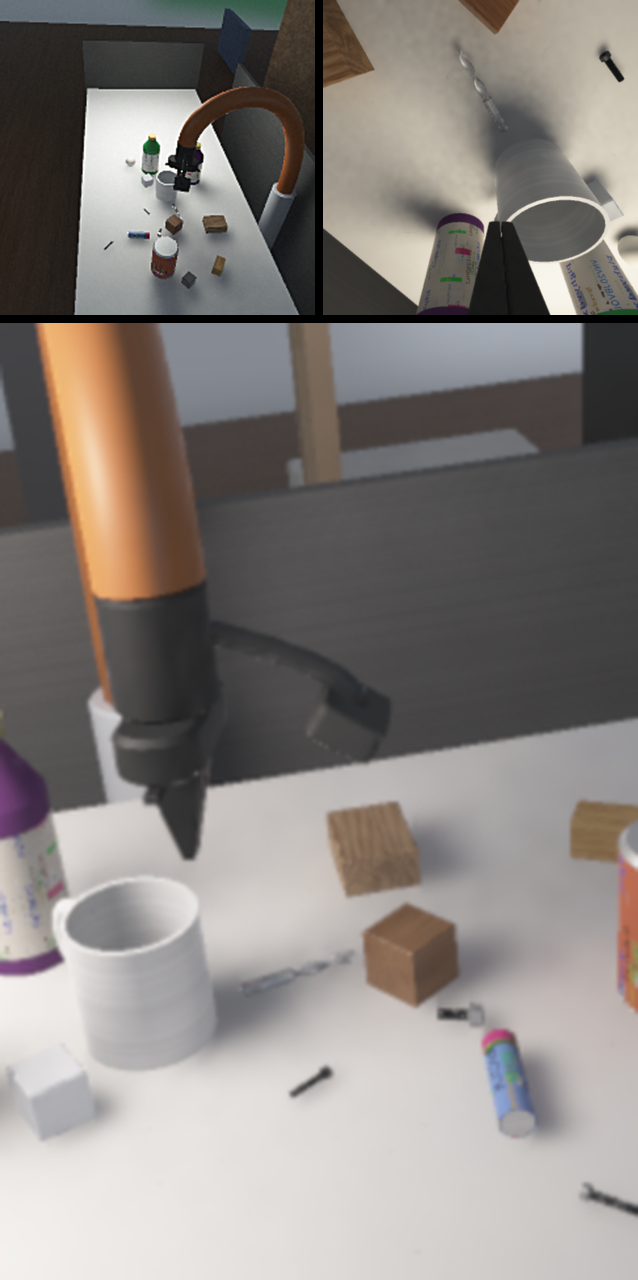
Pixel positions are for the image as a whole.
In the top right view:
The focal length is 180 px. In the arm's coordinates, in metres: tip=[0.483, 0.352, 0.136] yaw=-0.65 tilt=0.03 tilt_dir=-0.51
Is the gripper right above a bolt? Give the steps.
Bolt: at (611, 65)
Spot straight below the gripper: (493, 147)
Error right in the picture ≈ 0.093 m
Error up in the picture ≈ 0.081 m
Picture right, in the arm's axes = (cos(yaw), sin(yaw)) = (cos(-0.65), sin(-0.65)) = (0.796, -0.605)
Picture up, in the arm's axes = (-sin(yaw), cos(yaw)) = (0.605, 0.796)
Move = error right × picture right + error up × picture up = 0.093 × (0.796, -0.605) + 0.081 × (0.605, 0.796) = (0.123, 0.008) m
Target = tip + move = (0.483, 0.352) + (0.123, 0.008) = (0.606, 0.360) m
Distance to move = √(0.123² + 0.008²) = 0.123 m
Lined up (within 0.02 m)? 0.123 ≥ 0.02, so no
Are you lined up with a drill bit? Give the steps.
Drill bit: at (483, 92)
Spot straight below the gripper: (493, 147)
Error right in the picture ≈ -0.012 m
Error up in the picture ≈ 0.059 m
Picture right, in the arm's axes = (cos(yaw), sin(yaw)) = (cos(-0.65), sin(-0.65)) = (0.796, -0.605)
Picture up, in the arm's axes = (-sin(yaw), cos(yaw)) = (0.605, 0.796)
Move = error right × picture right + error up × picture up = -0.012 × (0.796, -0.605) + 0.059 × (0.605, 0.796) = (0.026, 0.054) m
Target = tip + move = (0.483, 0.352) + (0.026, 0.054) = (0.509, 0.406) m
Distance to move = √(0.026² + 0.054²) = 0.060 m
Lined up (within 0.02 m)? 0.060 ≥ 0.02, so no
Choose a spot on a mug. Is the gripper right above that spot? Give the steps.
Mug: at (550, 221)
Spot straight below the gripper: (493, 147)
Error right in the picture ≈ 0.061 m
Error up in the picture ≈ -0.064 m
Picture right, in the arm's axes = (cos(yaw), sin(yaw)) = (cos(-0.65), sin(-0.65)) = (0.796, -0.605)
Picture up, in the arm's axes = (-sin(yaw), cos(yaw)) = (0.605, 0.796)
Move = error right × picture right + error up × picture up = 0.061 × (0.796, -0.605) + (-0.064) × (0.605, 0.796) = (0.010, -0.088) m
Target = tip + move = (0.483, 0.352) + (0.010, -0.088) = (0.493, 0.264) m
Distance to move = √(0.010² + (-0.088)²) = 0.089 m
Lined up (within 0.02 m)? 0.089 ≥ 0.02, so no
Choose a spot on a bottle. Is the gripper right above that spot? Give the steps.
Bottle: at (452, 266)
Spot straight below the gripper: (493, 147)
Error right in the picture ≈ -0.042 m
Error up in the picture ≈ -0.103 m
Picture right, in the arm's axes = (cos(yaw), sin(yaw)) = (cos(-0.65), sin(-0.65)) = (0.796, -0.605)
Picture up, in the arm's axes = (-sin(yaw), cos(yaw)) = (0.605, 0.796)
Move = error right × picture right + error up × picture up = -0.042 × (0.796, -0.605) + (-0.103) × (0.605, 0.796) = (-0.096, -0.057) m
Target = tip + move = (0.483, 0.352) + (-0.096, -0.057) = (0.387, 0.295) m
Distance to move = √((-0.096)² + (-0.057)²) = 0.112 m
Lined up (within 0.02 m)? 0.112 ≥ 0.02, so no
